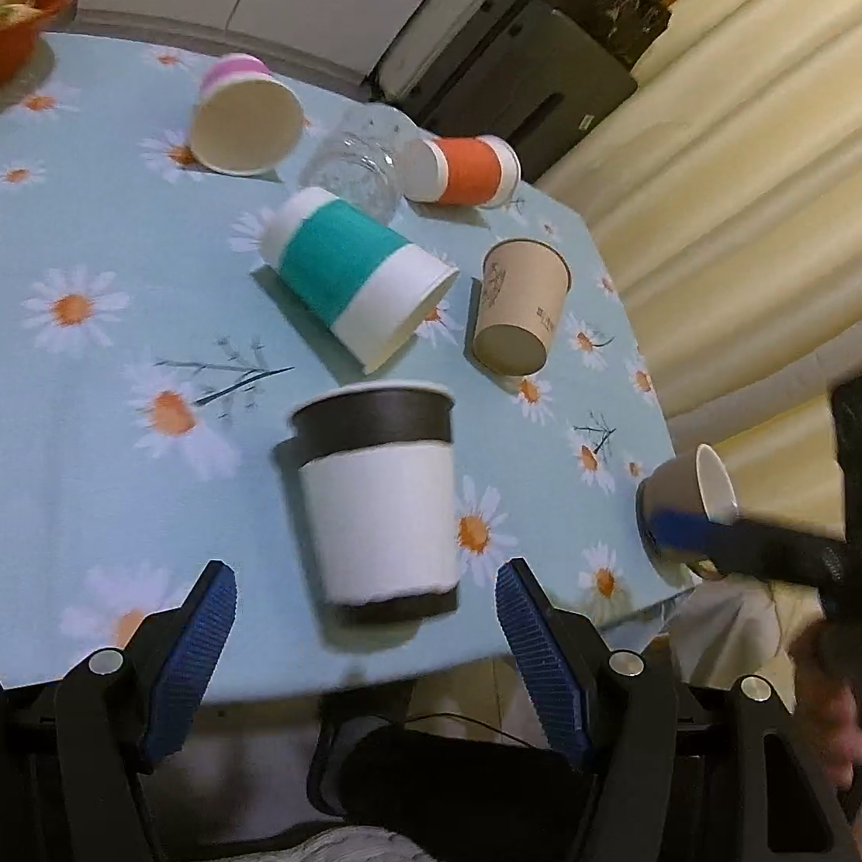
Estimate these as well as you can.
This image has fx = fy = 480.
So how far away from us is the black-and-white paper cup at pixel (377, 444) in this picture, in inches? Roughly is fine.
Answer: 7 inches
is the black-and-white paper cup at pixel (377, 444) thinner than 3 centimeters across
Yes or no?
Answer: no
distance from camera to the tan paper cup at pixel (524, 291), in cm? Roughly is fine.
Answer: 30 centimeters
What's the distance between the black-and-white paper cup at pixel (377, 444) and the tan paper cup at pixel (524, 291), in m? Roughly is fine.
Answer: 0.19 meters
